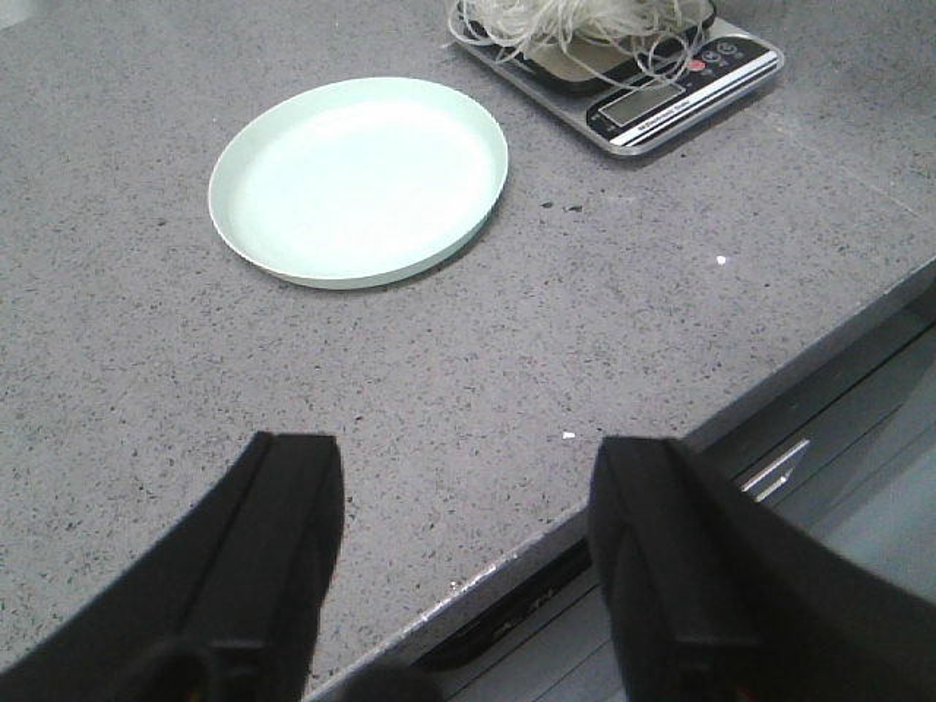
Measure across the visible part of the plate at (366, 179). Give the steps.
Physical span ≈ 18.0 cm
Edge pixels: (209, 206), (508, 160)
Span in pixels = sqrt((508 - 209)^2 + (206 - 160)^2) = 303 px
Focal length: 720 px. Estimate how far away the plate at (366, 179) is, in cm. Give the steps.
Depth = focal length * physical span / span in pixels = 720 * 18.0 / 303 = 42.8 cm
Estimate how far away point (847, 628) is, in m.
0.065
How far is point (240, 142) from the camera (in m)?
0.465
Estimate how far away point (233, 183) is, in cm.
45.1
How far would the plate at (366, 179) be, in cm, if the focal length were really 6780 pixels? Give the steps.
Depth = focal length * physical span / span in pixels = 6780 * 18.0 / 303 = 402.8 cm
